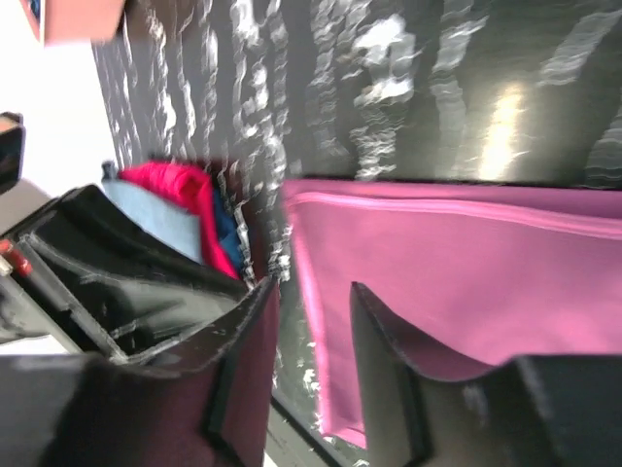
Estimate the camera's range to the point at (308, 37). ~24.1cm.
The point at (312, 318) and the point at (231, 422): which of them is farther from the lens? The point at (312, 318).
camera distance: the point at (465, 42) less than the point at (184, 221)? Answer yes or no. Yes.
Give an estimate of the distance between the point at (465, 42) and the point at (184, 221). ~28.7cm.
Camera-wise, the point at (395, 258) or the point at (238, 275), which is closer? The point at (395, 258).
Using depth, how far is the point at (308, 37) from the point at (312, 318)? ~20.9cm.
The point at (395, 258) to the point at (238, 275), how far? ~21.9cm.
